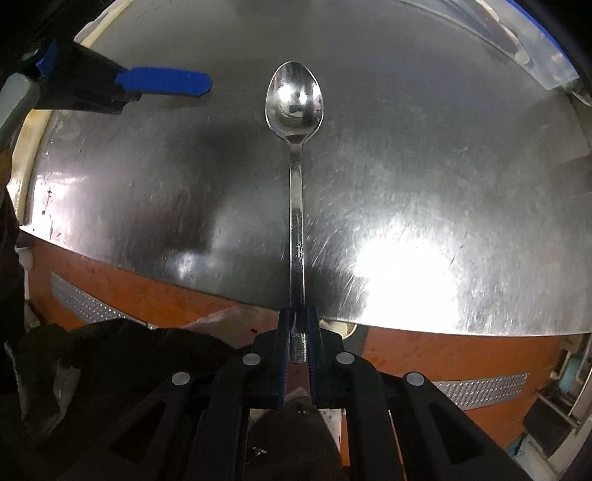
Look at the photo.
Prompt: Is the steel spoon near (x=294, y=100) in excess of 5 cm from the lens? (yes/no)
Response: Yes.

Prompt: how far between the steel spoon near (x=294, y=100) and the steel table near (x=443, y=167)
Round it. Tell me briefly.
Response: Roughly 11 cm.

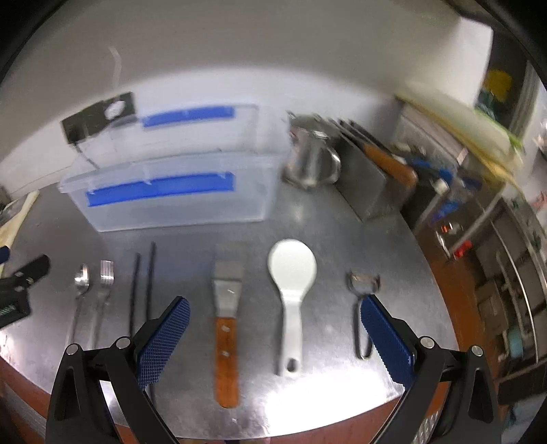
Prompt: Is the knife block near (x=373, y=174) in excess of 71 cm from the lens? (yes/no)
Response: No.

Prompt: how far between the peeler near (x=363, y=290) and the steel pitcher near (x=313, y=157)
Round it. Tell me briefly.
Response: Roughly 26 cm.

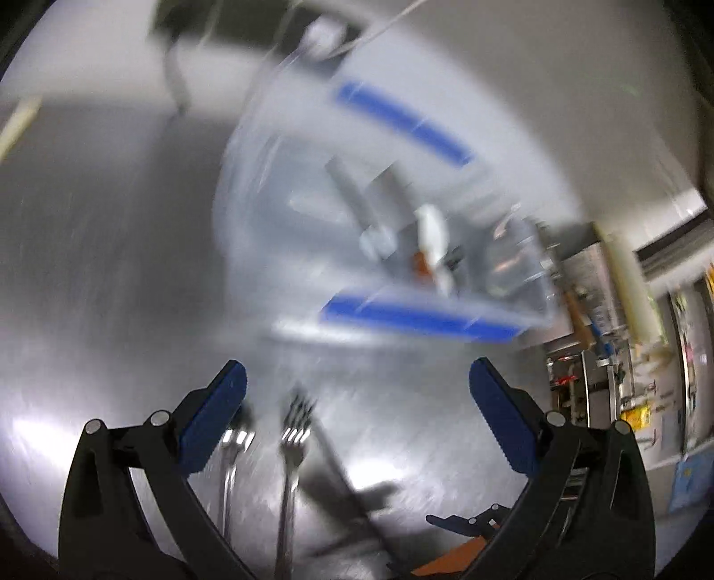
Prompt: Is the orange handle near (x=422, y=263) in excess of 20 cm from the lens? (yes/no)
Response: Yes.

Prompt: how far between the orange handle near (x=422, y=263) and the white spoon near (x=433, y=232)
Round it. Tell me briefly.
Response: Roughly 6 cm.

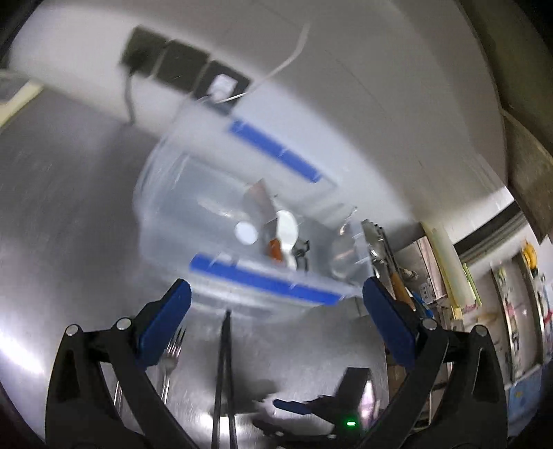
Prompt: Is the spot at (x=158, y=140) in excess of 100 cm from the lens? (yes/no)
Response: No.

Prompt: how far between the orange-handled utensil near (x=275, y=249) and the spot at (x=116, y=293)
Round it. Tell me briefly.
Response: Roughly 31 cm.

